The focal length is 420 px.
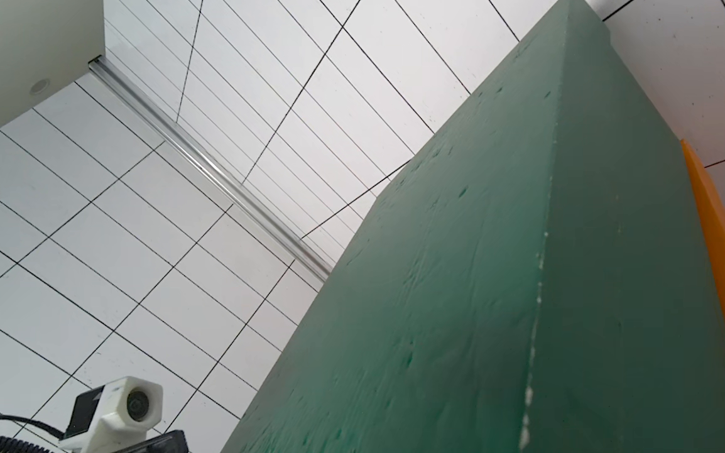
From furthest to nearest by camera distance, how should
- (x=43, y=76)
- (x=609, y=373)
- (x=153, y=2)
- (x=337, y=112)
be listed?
(x=43, y=76) > (x=153, y=2) > (x=337, y=112) > (x=609, y=373)

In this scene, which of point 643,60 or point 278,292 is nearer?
point 643,60

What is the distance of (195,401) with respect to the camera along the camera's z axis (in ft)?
2.645

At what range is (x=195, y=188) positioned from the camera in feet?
2.950

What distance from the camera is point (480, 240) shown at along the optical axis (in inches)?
5.86

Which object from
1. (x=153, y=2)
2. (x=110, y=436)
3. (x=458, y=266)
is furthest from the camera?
(x=153, y=2)

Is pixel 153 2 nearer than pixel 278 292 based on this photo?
Yes

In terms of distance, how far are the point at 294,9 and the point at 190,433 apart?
26.43 inches

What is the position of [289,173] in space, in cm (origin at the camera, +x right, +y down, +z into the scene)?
(-12.2, -8.7, 78.0)

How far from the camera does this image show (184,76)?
0.755 metres

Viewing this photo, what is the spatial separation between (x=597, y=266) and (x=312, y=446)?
0.119 meters

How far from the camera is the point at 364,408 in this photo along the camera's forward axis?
0.476 feet

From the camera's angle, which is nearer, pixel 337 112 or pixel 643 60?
pixel 643 60

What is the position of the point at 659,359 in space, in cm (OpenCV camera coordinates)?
(9.2, 3.8, 11.6)

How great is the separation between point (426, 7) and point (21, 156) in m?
0.722

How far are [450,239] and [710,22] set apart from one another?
280 mm

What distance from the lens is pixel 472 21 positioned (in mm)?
386

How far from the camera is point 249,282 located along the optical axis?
2.958 feet

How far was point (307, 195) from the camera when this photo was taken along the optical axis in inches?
31.35

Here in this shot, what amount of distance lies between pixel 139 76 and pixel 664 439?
3.071ft

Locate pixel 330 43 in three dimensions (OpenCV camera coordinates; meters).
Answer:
(-0.033, -0.199, 0.515)

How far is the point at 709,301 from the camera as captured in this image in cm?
16.4

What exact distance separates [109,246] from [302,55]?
0.496 meters
